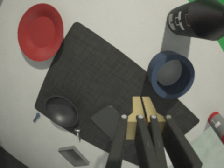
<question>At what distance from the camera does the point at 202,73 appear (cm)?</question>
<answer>It's about 27.6 centimetres away.</answer>
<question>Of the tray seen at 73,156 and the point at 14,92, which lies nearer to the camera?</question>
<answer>That would be the point at 14,92.</answer>
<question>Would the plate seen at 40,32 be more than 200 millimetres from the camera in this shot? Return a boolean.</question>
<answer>True</answer>
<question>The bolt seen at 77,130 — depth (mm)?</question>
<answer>Somewhere near 358 millimetres.</answer>
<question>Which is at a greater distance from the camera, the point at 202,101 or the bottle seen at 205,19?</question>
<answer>The point at 202,101 is further away.</answer>
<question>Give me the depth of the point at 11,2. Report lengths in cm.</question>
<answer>About 23.8 centimetres.</answer>
